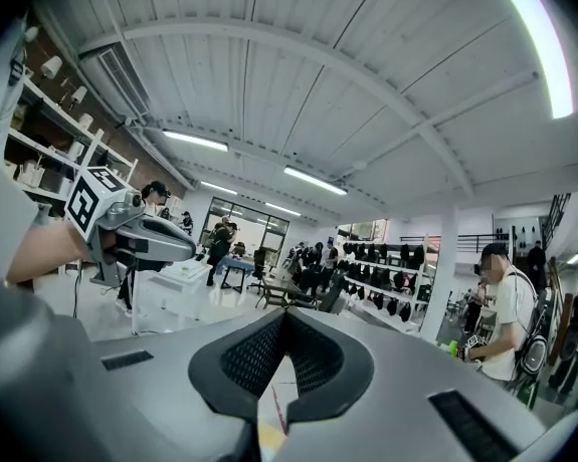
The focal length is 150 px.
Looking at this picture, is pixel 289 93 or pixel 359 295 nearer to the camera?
pixel 289 93

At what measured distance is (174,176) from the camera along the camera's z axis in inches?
157.17

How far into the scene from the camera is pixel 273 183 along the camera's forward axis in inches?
158.40

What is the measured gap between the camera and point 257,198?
4577mm

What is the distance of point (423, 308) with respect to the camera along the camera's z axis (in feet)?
6.063

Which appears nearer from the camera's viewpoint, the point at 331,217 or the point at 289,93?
the point at 289,93

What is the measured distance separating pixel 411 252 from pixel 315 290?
1.904 metres

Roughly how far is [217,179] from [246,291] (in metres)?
3.301

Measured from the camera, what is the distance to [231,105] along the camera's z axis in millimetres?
1687

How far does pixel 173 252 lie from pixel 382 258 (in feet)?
9.985

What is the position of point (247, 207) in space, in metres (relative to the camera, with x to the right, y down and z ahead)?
(-1.284, -0.737, 4.625)

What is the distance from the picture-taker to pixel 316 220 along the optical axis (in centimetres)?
472.2

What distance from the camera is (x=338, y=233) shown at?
480.5cm

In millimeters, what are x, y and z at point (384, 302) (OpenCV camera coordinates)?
(1583, 1194, 2137)

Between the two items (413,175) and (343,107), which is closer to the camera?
(343,107)

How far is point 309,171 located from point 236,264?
247.0cm

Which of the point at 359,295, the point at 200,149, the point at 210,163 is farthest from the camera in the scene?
the point at 210,163

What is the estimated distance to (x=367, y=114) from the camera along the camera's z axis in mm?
1327

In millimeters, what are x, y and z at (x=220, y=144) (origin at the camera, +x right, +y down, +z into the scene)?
(-1072, -1364, 2089)

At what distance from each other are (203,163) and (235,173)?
98.3 cm

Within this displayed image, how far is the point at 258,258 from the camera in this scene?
4.040 m

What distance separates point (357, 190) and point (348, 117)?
1.843 meters

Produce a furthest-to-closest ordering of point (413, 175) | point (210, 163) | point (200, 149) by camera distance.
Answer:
1. point (210, 163)
2. point (200, 149)
3. point (413, 175)
